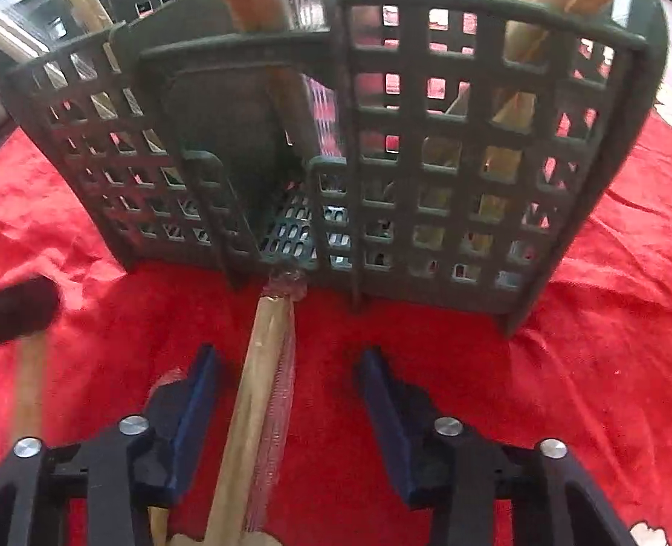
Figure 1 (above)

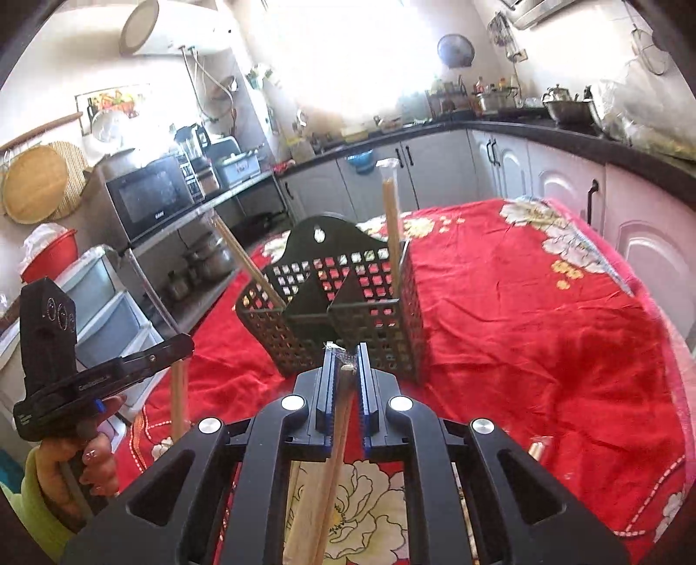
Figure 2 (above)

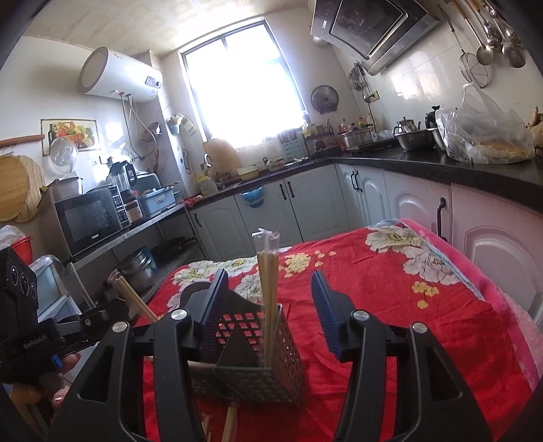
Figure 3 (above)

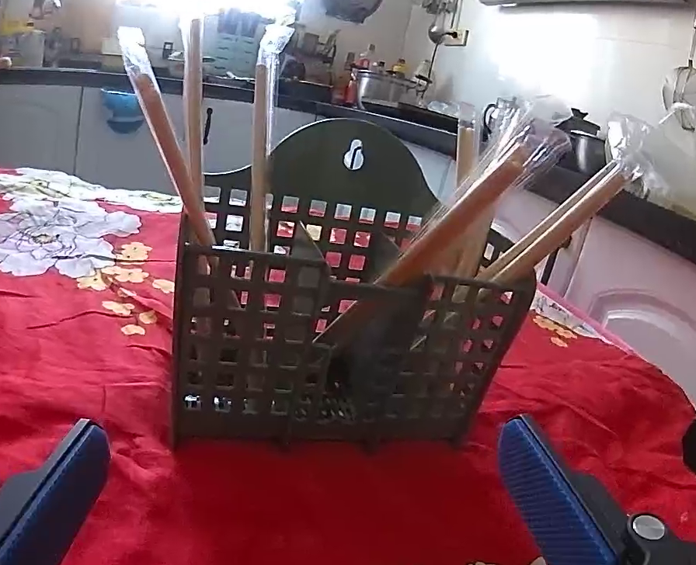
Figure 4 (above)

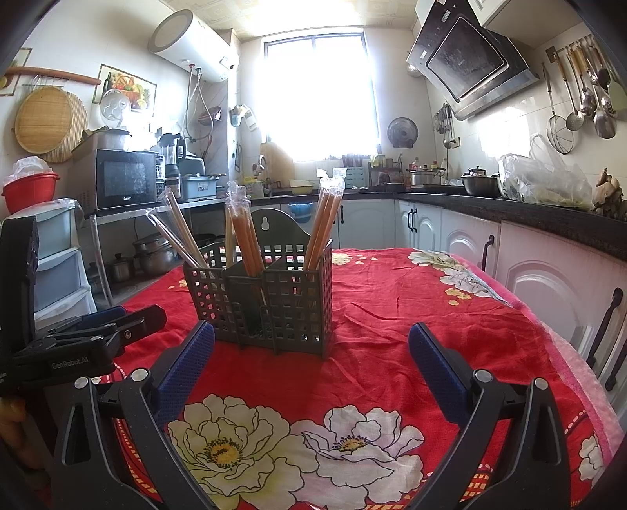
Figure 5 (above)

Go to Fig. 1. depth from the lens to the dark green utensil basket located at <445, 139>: 3 in
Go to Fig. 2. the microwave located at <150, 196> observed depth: 31 in
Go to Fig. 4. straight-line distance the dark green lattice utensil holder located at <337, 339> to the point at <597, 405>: 9 in
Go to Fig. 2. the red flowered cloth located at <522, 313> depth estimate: 10 in
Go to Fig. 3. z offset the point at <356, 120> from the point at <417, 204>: 50 in
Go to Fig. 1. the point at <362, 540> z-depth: 3 in
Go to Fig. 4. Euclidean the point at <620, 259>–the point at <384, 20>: 76 in
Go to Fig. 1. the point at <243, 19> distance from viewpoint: 2 in
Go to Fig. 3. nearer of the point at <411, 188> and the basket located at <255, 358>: the basket located at <255, 358>
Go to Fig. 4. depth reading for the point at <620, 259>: 23 in
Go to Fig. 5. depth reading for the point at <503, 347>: 8 in
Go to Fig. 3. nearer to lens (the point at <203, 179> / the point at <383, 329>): the point at <383, 329>
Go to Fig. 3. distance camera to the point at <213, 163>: 79 in
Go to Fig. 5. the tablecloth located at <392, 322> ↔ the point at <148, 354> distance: 13 in
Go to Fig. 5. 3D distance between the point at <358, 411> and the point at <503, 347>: 7 in
